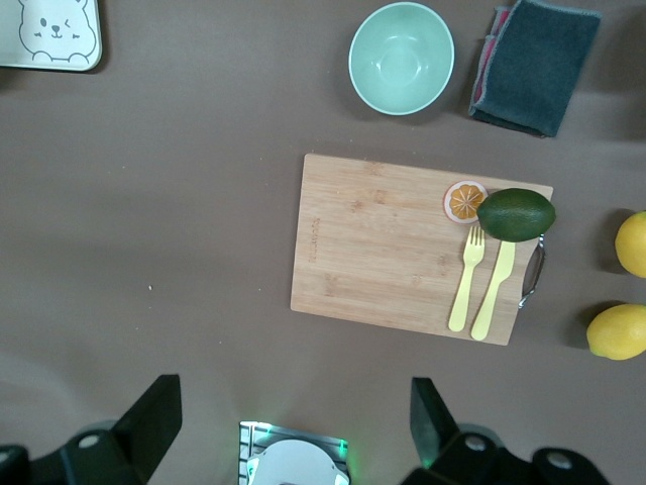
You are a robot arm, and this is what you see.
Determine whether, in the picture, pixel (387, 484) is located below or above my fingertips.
below
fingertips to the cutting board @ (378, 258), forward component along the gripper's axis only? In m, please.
0.396 meters
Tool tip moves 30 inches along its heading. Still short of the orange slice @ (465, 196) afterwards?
no
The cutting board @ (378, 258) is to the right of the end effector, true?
yes
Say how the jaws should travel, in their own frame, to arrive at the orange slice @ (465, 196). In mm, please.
199 millimeters to the right, 81 millimeters up, 359 millimeters forward
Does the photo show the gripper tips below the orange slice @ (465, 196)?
yes
